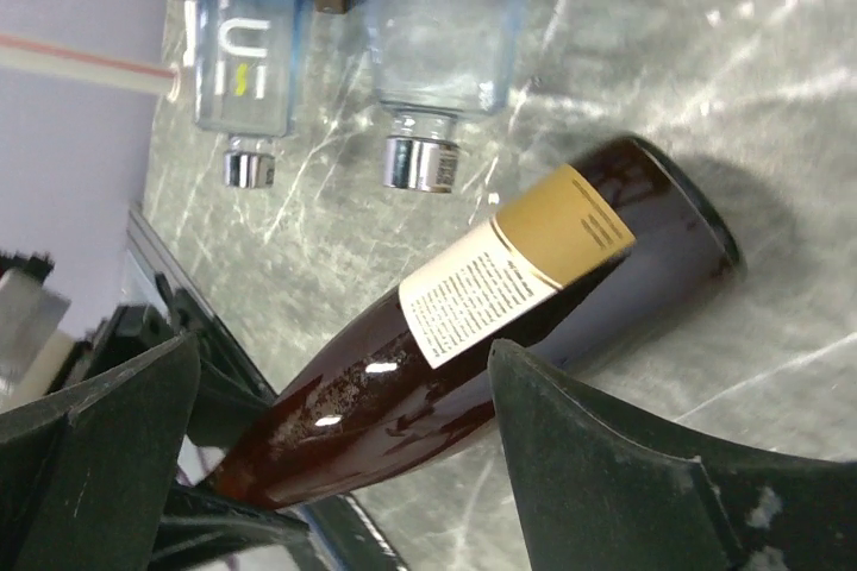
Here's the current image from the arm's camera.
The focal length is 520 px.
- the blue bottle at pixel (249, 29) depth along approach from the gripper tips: 22.4 cm.
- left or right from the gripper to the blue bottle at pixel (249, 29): Left.
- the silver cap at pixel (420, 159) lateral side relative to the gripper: Right.
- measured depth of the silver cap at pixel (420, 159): 21.8 cm.
